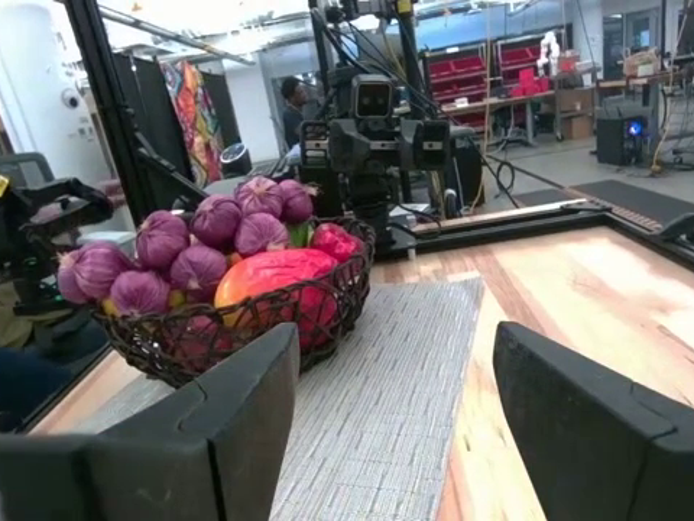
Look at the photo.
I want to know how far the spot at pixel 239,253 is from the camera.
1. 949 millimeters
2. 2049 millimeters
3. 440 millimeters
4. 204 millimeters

3.

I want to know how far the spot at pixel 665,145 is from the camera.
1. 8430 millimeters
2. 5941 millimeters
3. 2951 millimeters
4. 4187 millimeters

4.

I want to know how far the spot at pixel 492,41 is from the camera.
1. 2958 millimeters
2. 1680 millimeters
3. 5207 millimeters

3.

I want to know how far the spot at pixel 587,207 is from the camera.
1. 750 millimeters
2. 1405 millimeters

1.

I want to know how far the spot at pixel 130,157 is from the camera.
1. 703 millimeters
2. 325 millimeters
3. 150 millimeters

1.

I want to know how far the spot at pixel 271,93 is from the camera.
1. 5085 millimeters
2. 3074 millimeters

1.

